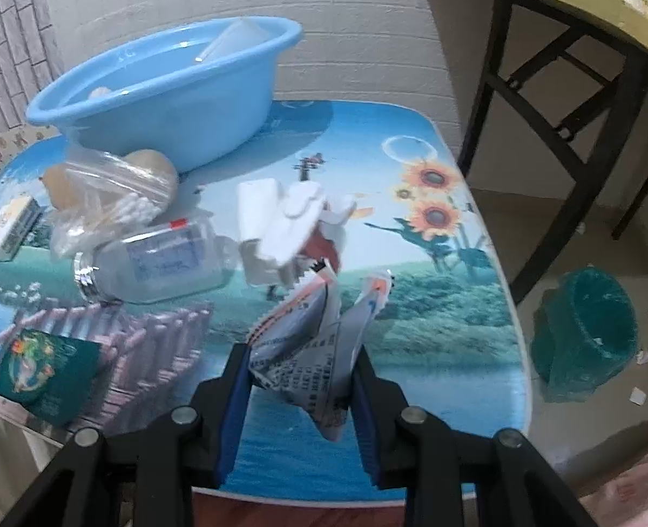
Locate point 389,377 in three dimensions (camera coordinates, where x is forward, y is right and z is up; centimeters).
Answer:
(14.6, 3.1, -5.2)

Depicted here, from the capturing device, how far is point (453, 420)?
131 mm

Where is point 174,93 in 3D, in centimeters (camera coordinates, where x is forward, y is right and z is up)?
(16.7, -8.9, 10.4)

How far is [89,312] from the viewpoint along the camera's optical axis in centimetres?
16.1

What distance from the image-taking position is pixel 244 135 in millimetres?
249

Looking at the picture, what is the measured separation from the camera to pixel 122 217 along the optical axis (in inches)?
6.43

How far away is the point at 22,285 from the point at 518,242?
114.1cm

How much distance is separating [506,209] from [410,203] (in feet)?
3.145

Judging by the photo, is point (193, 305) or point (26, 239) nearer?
point (193, 305)

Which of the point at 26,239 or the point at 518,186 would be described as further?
the point at 518,186

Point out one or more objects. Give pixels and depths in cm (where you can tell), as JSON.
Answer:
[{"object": "white folded carton", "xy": [280, 231], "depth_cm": 14.3}, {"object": "green card", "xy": [43, 372], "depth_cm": 12.4}, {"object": "clear bottle", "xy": [158, 264]}, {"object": "blue basin", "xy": [172, 85], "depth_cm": 15.1}, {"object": "crumpled printed packet", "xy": [304, 351], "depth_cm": 10.7}]

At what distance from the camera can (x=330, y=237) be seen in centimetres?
20.2

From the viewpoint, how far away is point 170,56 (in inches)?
11.98

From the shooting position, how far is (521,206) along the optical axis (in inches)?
38.77

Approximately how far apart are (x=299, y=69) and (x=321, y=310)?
0.746 m

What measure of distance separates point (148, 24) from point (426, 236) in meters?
0.795

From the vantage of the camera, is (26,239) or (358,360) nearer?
(358,360)

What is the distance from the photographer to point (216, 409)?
0.078 meters
